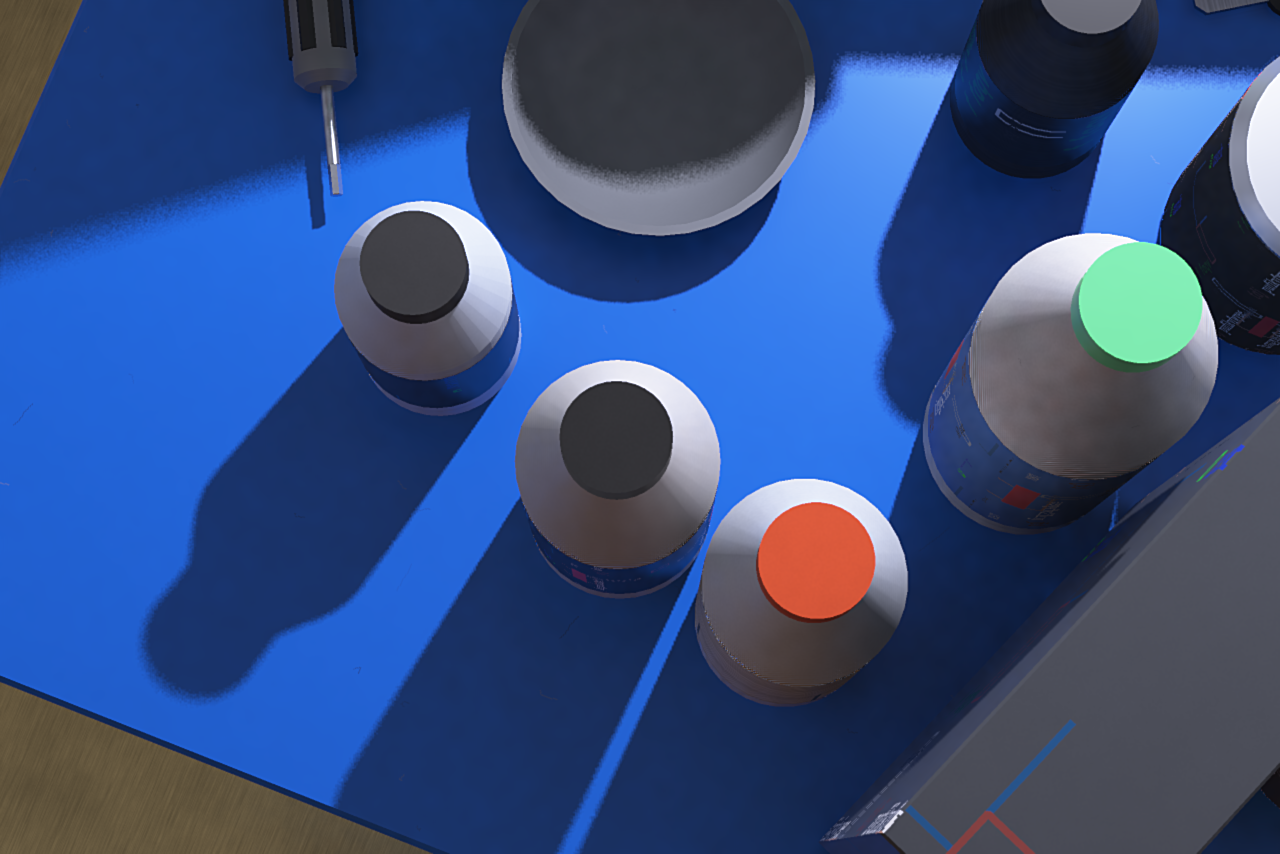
Tell me the distance between the camera and the bowl at column 658, row 106. Measure in mm. Leave out the unit.
870
Quick one: the bottle at column 798, row 591 or the point at column 268, row 76, which is farther out from the camera?
point at column 268, row 76
distance from camera to the point at column 110, row 282 (mm)? Leave out the unit.
864
Distance of the point at column 646, row 350 from the lens (mm)? Leave out the unit.
861
From where this photo was taken, how far away is the point at column 423, row 214 (mm)? Leave out the unit.
759
